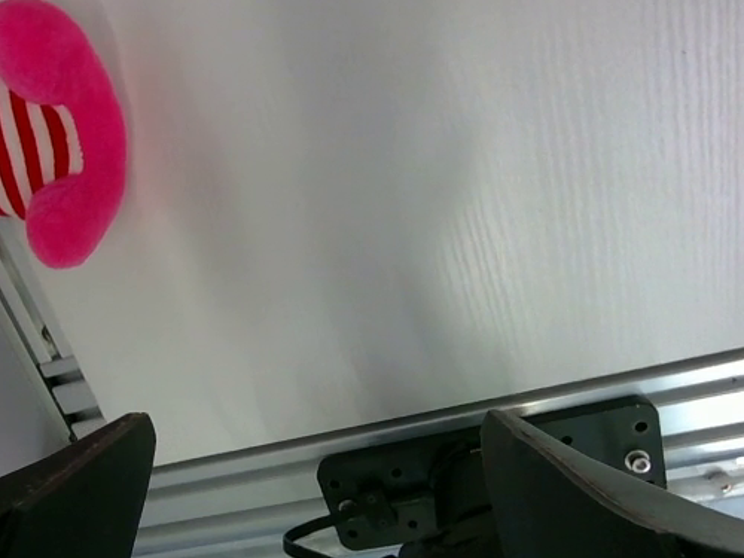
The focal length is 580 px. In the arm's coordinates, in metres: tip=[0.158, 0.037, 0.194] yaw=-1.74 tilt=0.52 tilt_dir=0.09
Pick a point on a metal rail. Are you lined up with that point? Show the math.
Metal rail: pixel (661, 387)
Going straight down, the gripper lands at: (367, 265)
Gap right in the image ≈ 0.165 m
Gap up in the image ≈ -0.065 m
Image right, in the arm's axes = (cos(yaw), sin(yaw)) = (cos(-1.74), sin(-1.74)) = (-0.168, -0.986)
Image up, in the arm's axes = (-sin(yaw), cos(yaw)) = (0.986, -0.168)
Move = gap right × image right + gap up × image up = 0.165 × (-0.168, -0.986) + (-0.065) × (0.986, -0.168) = (-0.092, -0.152) m
New position = tip + move = (0.158, 0.037) + (-0.092, -0.152) = (0.066, -0.115) m
Distance to move = √((-0.092)² + (-0.152)²) = 0.178 m
Lined up (within 0.02 m)? 0.178 ≥ 0.02, so no
